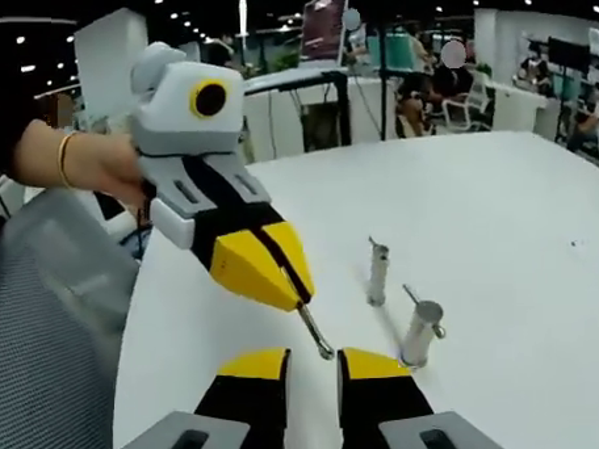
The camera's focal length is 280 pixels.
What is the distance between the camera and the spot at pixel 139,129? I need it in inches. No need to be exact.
6 inches
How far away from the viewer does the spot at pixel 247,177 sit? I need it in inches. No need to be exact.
7 inches
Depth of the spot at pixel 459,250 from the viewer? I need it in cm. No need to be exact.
29 centimeters
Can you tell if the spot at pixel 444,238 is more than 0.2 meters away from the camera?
yep
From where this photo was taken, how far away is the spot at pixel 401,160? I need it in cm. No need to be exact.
52 centimeters
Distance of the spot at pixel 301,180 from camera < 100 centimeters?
yep
